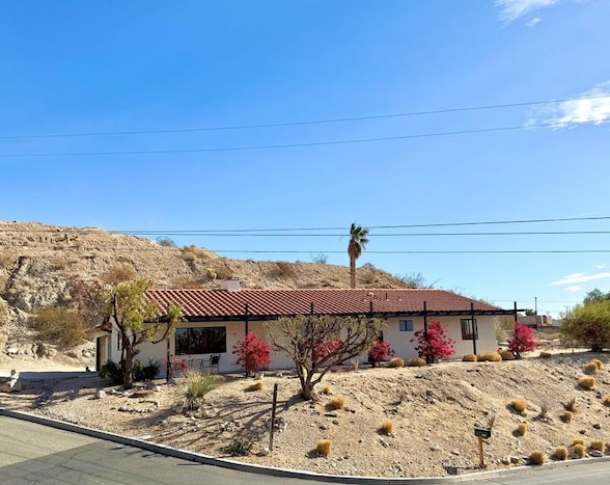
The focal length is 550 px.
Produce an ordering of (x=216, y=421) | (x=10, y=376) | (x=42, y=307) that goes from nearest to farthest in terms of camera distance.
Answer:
(x=216, y=421), (x=10, y=376), (x=42, y=307)

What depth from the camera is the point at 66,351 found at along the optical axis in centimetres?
4357

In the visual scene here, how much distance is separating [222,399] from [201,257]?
53.9 m

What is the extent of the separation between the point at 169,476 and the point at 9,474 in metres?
3.82

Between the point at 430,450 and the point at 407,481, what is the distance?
290 cm

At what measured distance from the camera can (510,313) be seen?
3236 cm

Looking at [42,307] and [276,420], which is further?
[42,307]

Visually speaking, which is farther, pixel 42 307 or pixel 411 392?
pixel 42 307

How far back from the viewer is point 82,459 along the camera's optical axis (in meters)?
14.4

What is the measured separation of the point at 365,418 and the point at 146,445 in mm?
7247

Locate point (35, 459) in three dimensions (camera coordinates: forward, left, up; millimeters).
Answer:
(14339, 7036, -5675)

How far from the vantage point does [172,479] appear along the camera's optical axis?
1305cm

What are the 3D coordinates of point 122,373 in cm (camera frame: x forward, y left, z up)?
(2299, 763, -549)

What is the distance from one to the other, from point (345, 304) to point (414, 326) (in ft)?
13.3

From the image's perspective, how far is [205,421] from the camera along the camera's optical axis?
57.6ft

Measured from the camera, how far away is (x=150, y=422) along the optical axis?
1758 centimetres

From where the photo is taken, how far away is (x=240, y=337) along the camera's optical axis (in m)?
26.7

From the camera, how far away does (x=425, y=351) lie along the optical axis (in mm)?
28048

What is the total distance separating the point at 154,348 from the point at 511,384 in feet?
53.7

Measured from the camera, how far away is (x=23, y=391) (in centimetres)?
2346

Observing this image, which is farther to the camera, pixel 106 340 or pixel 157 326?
pixel 106 340

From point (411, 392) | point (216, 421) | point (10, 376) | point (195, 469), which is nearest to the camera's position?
point (195, 469)

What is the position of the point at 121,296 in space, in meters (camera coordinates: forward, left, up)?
(21.74, 7.25, -2.15)
